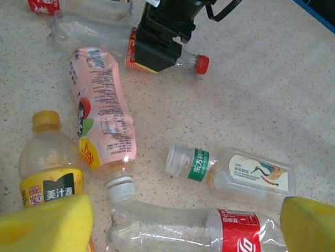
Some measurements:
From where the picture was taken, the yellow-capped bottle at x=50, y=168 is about 26.7 cm away.
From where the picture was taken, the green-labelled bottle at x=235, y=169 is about 30.3 cm away.
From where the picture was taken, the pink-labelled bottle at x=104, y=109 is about 30.4 cm away.
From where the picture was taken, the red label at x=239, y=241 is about 26.5 cm away.
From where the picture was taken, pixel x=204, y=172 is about 30.9 cm away.
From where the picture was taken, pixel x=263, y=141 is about 39.9 cm away.
